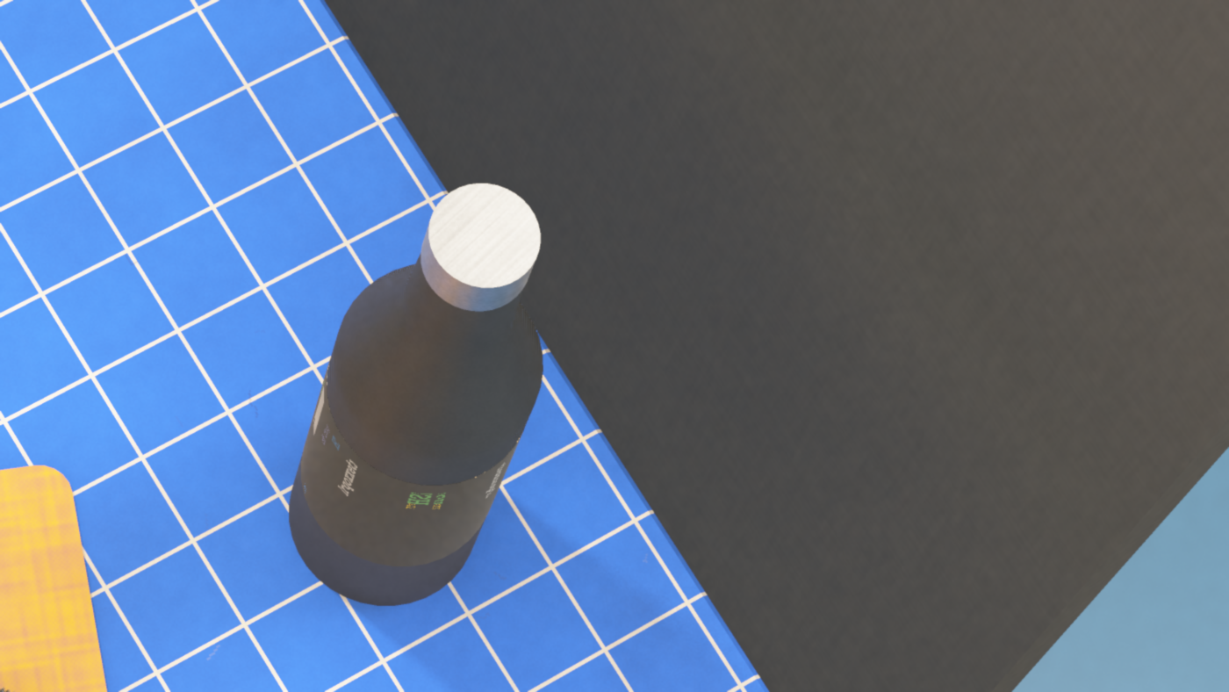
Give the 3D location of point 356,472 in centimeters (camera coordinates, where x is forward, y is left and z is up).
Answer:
(124.0, 7.5, -3.7)

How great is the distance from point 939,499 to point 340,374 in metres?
0.36

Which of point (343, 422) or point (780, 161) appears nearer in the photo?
point (343, 422)

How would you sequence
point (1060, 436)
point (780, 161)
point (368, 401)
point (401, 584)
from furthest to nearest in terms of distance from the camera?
point (780, 161), point (1060, 436), point (401, 584), point (368, 401)

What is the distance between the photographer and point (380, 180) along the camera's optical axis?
1387 millimetres

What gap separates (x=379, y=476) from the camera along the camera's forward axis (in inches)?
48.50

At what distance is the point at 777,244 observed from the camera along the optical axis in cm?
153.5

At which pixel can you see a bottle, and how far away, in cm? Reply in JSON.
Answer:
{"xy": [422, 407], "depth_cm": 119.2}

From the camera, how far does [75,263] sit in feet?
4.46

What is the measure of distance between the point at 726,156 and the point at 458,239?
16.38 inches

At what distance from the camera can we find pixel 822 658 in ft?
5.56

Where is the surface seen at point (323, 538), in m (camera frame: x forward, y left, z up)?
(1.304, 0.089, -0.059)

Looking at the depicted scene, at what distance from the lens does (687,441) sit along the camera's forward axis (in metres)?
1.71

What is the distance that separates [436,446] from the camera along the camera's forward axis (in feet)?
3.95

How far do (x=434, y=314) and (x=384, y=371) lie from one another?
4.3 centimetres

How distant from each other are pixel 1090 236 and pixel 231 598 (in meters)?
0.29

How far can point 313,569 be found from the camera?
1.33m

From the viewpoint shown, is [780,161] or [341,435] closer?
[341,435]
